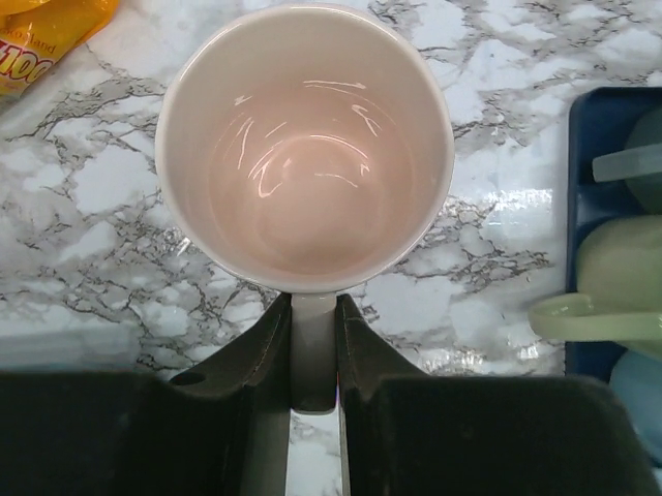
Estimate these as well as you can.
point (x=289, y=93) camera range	5.7 inches.
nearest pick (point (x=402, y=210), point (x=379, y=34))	Point (x=379, y=34).
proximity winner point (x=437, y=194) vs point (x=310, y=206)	Point (x=437, y=194).
